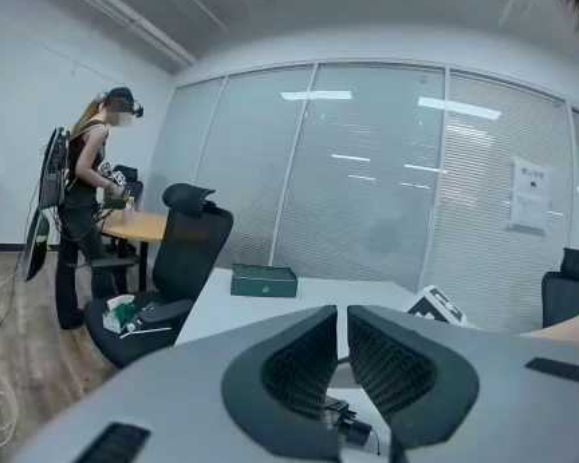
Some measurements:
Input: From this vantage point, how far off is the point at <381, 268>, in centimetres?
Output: Looks like 121.3 centimetres.
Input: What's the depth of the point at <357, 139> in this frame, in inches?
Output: About 49.6 inches.
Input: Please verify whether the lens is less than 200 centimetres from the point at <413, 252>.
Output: yes
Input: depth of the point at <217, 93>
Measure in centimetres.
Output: Maybe 190.7 centimetres.
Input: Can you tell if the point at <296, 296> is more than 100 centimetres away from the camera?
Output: no
